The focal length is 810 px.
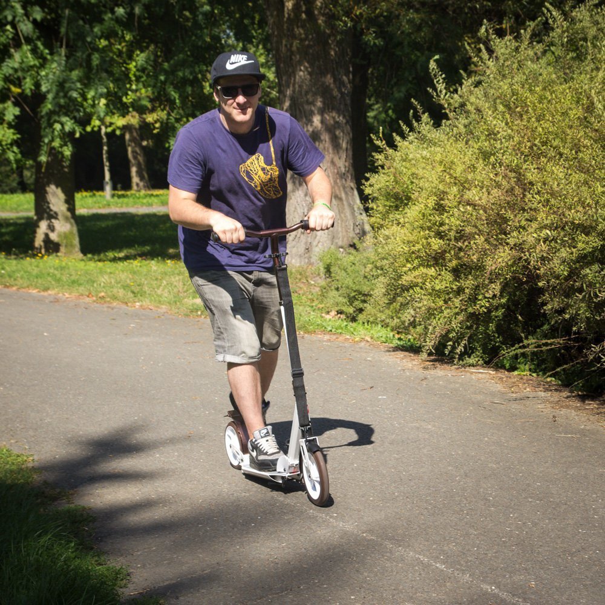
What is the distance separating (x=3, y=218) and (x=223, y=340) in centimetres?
2541

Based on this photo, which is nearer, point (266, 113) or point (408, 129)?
point (266, 113)

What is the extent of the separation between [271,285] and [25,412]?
2.51m

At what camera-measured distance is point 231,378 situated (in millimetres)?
4293

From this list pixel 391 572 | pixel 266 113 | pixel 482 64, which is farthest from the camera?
pixel 482 64

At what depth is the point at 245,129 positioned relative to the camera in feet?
13.6

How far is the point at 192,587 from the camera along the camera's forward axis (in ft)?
10.5

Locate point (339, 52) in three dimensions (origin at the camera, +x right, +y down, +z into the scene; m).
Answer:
(0.57, -3.87, 12.59)

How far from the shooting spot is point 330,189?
434 cm

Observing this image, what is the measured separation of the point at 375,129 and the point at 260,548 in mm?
19921

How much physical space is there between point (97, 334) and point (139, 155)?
35.7 metres

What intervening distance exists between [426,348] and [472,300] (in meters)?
0.59

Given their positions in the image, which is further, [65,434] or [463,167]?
[463,167]

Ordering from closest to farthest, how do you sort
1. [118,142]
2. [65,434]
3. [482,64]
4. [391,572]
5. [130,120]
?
1. [391,572]
2. [65,434]
3. [482,64]
4. [130,120]
5. [118,142]

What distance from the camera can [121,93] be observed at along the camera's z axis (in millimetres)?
15414

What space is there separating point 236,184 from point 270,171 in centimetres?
19

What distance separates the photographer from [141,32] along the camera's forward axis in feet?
56.3

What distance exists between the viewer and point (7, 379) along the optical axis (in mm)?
6828

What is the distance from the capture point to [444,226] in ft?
21.2

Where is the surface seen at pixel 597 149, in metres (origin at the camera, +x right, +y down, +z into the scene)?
(2.04, -1.06, 5.61)

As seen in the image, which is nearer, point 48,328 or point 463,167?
point 463,167

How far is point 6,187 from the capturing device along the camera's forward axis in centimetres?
5284

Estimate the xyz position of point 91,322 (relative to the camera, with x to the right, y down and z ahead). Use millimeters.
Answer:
(-2501, 240, 9602)
